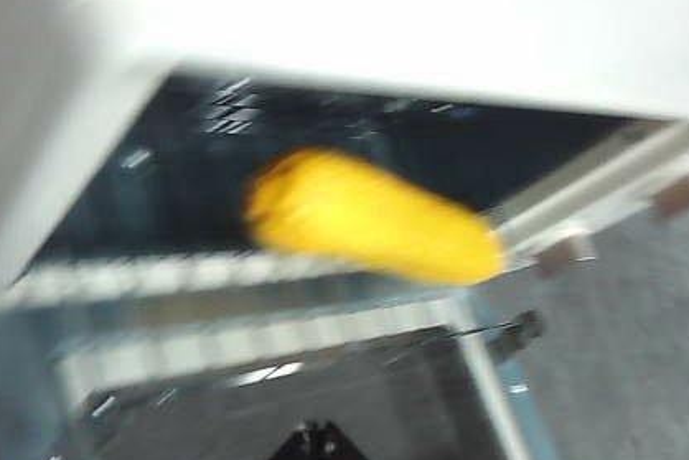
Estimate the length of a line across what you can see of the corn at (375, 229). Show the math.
Real size ≈ 3.8 cm
Endpoints: (368, 267), (388, 172)
Size in the image = √((388 − 368)² + (267 − 172)²) = 97 px
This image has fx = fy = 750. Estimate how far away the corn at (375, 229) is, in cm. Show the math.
Depth = focal length × real size / size in the image = 750 × 3.8 / 97 = 29.4 cm
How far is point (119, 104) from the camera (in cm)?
15.9
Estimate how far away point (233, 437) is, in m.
0.353
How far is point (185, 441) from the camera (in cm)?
33.8
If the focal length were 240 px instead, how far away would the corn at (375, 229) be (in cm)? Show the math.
Depth = focal length × real size / size in the image = 240 × 3.8 / 97 = 9.4 cm
